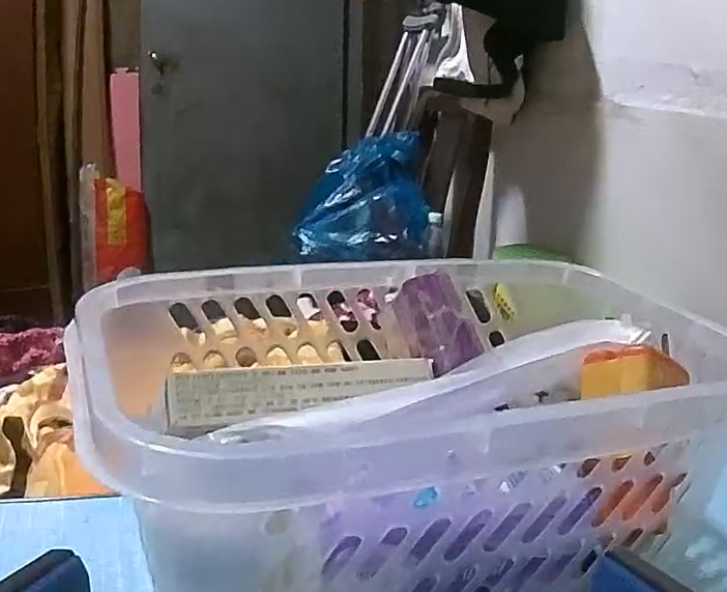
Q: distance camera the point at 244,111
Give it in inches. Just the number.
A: 107.3
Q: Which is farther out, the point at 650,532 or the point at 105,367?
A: point at 650,532
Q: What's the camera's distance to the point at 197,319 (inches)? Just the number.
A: 14.8
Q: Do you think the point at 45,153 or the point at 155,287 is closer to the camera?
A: point at 155,287
